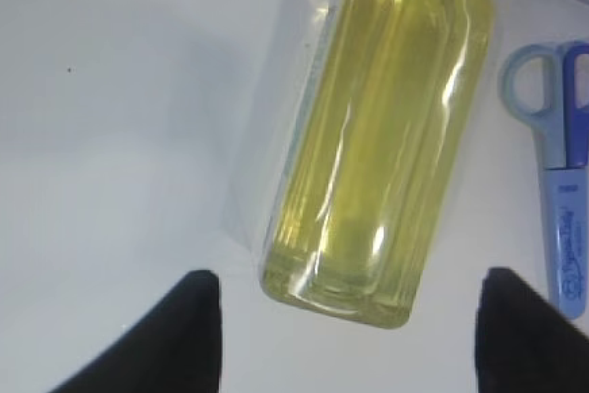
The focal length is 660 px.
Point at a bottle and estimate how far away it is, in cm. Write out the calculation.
Position in the image: (353, 228)
Endpoints: (327, 50), (473, 92)
Size in pixels = √((473 − 327)² + (92 − 50)²) = 152 px
Actual size ≈ 5.7 cm
Distance = focal length × actual size ÷ size in pixels = 660 × 5.7 ÷ 152 = 24.8 cm
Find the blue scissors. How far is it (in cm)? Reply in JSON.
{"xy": [562, 124], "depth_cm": 29.6}
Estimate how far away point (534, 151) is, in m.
0.302
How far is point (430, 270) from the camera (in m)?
0.303
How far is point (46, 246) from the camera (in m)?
0.290
